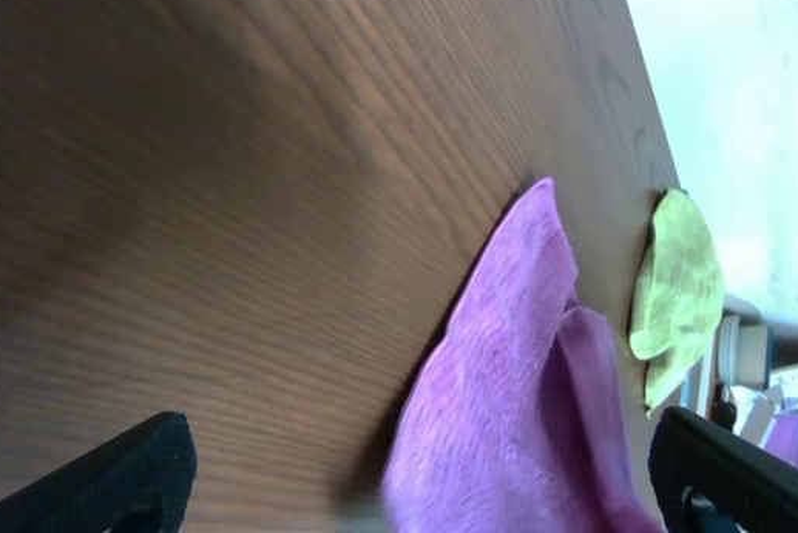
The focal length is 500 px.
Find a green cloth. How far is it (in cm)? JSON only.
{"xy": [678, 302], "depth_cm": 60.9}
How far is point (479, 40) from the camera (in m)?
0.285
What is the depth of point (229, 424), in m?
0.173
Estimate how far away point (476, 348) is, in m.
0.290
